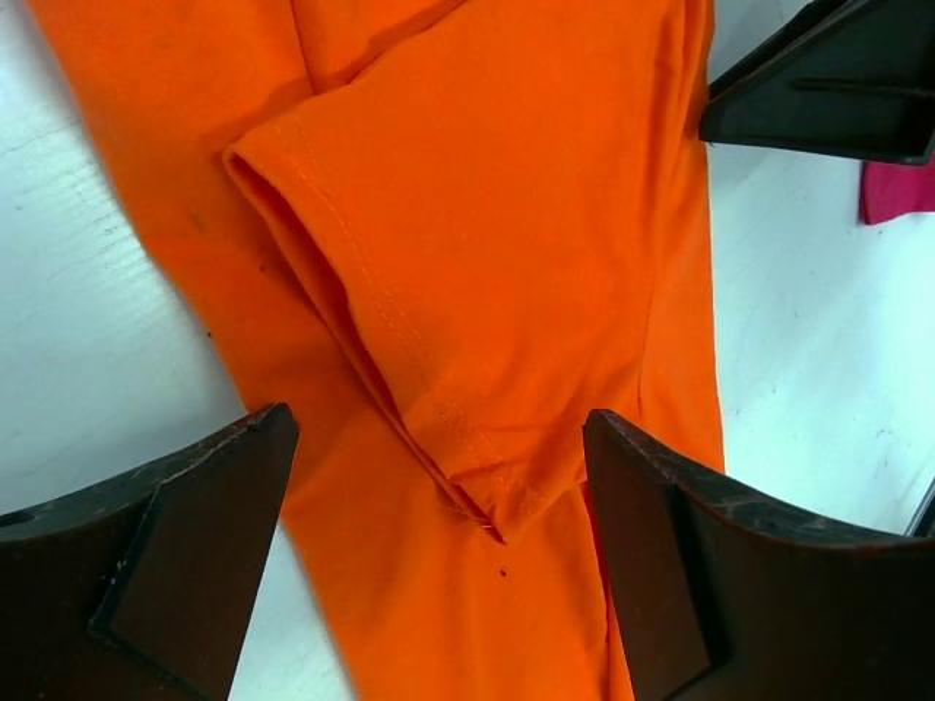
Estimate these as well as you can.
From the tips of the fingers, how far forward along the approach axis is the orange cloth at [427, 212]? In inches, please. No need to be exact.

2

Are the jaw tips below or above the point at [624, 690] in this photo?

above

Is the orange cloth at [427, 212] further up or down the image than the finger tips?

up

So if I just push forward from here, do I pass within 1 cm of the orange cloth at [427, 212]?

no

